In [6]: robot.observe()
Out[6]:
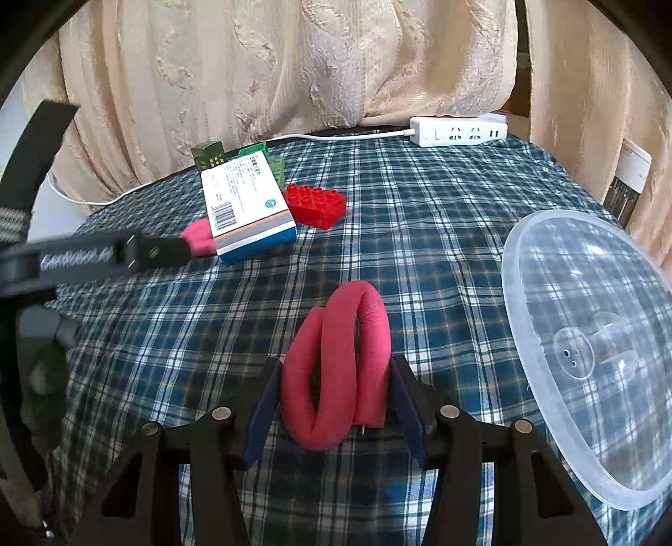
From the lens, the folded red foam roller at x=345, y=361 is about 10.4 cm away.
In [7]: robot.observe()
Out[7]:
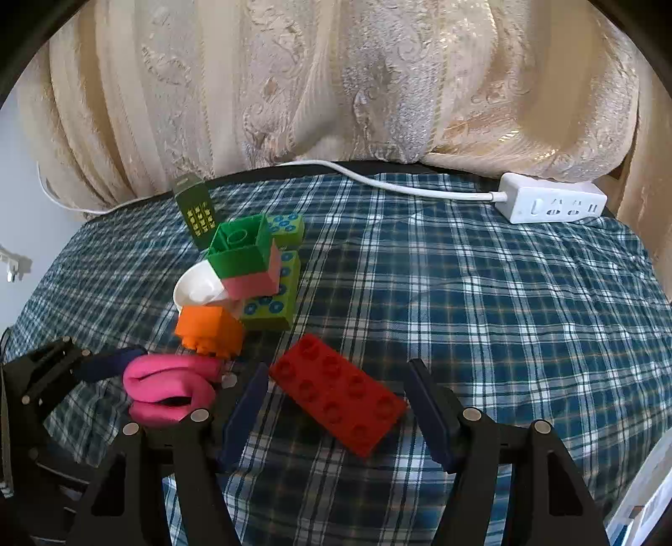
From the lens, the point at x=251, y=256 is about 13.0 cm away.
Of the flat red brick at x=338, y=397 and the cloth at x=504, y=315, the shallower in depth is the flat red brick.
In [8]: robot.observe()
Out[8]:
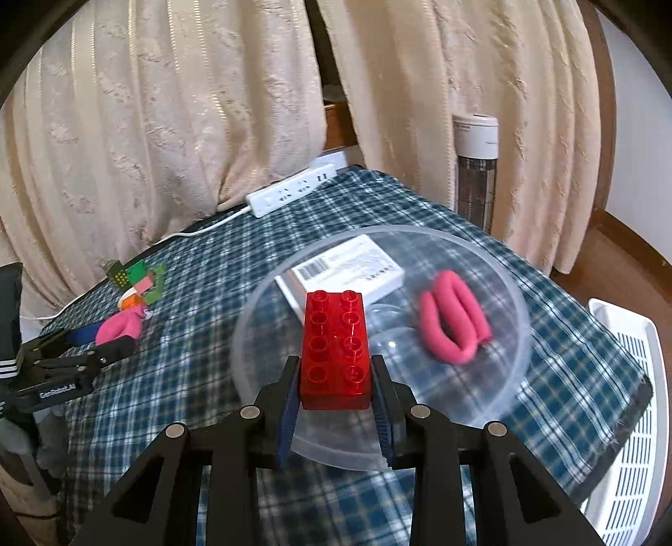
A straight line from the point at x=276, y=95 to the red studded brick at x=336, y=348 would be 40.7 cm long.
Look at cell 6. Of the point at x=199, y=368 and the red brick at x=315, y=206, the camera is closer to the point at x=199, y=368.
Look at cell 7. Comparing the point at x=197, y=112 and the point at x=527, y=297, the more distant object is the point at x=197, y=112.
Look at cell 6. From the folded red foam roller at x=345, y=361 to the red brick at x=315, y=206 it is 14.5 cm.
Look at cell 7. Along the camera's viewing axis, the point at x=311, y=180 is 29.8 cm out.
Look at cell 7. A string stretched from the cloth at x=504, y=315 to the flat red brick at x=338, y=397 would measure 11.8 cm.
